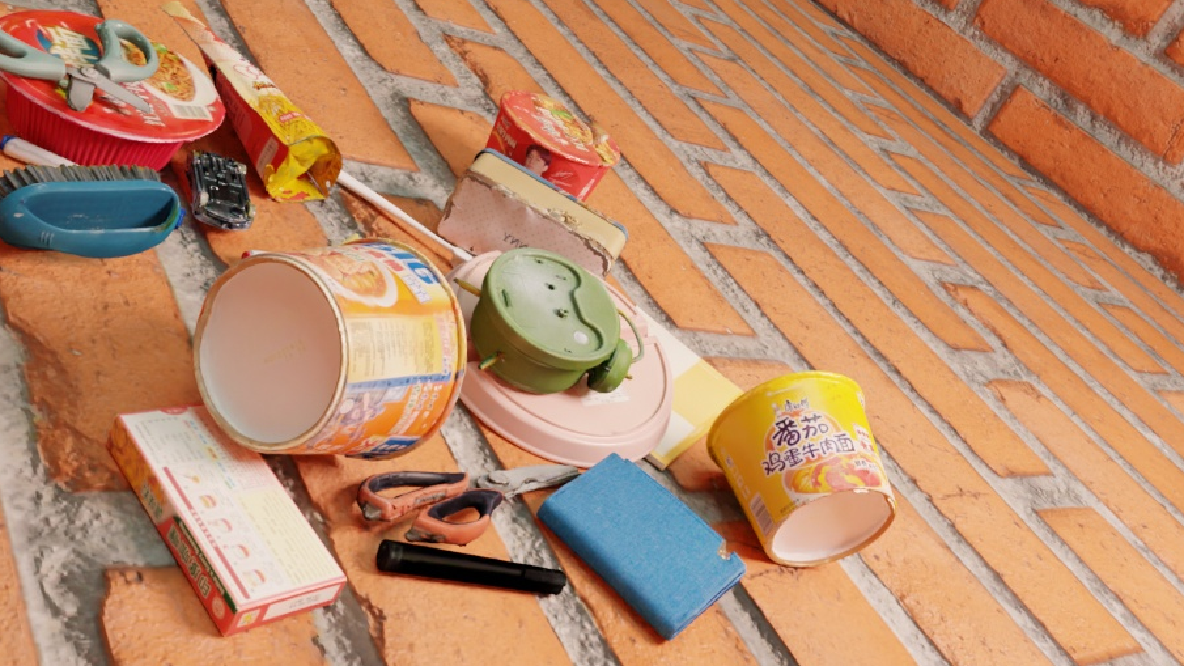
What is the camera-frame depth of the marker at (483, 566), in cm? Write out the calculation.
Edges: (376, 554), (567, 582)
Real size parallel to the image plane ≈ 12.5 cm
Size in the image = √((567 - 376)² + (582 - 554)²) = 193 px
Focal length ≈ 1200 px
Depth = focal length × real size / size in the image = 1200 × 12.5 / 193 = 77.7 cm
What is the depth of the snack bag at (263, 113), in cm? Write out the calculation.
Edges: (174, 1), (287, 201)
Real size parallel to the image plane ≈ 20.9 cm
Size in the image = √((287 - 174)² + (201 - 1)²) = 230 px
Depth = focal length × real size / size in the image = 1200 × 20.9 / 230 = 109.0 cm
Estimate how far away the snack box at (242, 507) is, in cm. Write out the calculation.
Edges: (161, 409), (289, 616)
Real size parallel to the image plane ≈ 14.5 cm
Size in the image = √((289 - 161)² + (616 - 409)²) = 243 px
Depth = focal length × real size / size in the image = 1200 × 14.5 / 243 = 71.6 cm
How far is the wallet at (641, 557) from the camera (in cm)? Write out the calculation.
Edges: (575, 477), (710, 606)
Real size parallel to the image plane ≈ 13.5 cm
Size in the image = √((710 - 575)² + (606 - 477)²) = 187 px
Depth = focal length × real size / size in the image = 1200 × 13.5 / 187 = 86.6 cm
